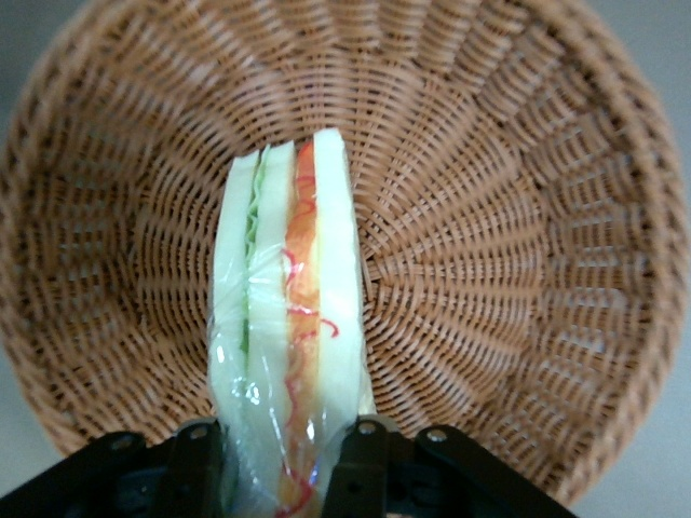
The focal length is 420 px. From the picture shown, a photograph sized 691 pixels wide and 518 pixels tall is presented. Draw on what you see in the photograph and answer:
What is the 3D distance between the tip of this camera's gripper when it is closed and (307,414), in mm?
42

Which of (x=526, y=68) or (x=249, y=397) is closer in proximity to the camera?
(x=249, y=397)

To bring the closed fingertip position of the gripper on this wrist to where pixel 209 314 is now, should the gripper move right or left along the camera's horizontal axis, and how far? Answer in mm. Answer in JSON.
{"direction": "left", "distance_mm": 34}

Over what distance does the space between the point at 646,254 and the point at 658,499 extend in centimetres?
18.0

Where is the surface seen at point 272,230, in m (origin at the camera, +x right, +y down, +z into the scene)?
(-0.027, -0.012, 0.148)

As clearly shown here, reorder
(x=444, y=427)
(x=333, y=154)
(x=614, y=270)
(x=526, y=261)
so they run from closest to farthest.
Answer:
(x=444, y=427) < (x=333, y=154) < (x=614, y=270) < (x=526, y=261)

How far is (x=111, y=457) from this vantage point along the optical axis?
10.4 cm

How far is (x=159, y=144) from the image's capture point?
205 millimetres

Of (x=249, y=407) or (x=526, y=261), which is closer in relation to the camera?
(x=249, y=407)

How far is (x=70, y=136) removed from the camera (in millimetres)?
175

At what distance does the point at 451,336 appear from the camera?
8.46 inches

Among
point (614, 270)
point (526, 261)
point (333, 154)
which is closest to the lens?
point (333, 154)

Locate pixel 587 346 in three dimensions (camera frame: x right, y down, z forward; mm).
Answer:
(114, 39, 198)

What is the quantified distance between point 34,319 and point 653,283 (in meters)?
0.267

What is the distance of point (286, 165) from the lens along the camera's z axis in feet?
0.550

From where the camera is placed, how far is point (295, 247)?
0.465 ft

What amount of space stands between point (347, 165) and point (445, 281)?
0.083 meters

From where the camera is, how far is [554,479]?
0.190 metres

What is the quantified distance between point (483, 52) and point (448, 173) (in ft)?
0.176

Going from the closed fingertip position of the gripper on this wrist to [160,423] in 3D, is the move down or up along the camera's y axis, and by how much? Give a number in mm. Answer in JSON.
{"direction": "down", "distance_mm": 31}

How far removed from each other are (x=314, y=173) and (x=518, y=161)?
107 mm

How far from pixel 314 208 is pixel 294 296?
0.034m

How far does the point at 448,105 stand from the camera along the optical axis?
0.653 feet

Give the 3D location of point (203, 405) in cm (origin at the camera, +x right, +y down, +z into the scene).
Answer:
(-8.0, 7.8, 23.1)

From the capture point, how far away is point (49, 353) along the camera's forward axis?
18.9 cm

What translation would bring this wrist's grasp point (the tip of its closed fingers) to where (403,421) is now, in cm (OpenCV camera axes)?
(4.2, 3.4, 6.7)

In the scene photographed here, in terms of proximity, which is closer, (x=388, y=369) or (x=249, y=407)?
(x=249, y=407)
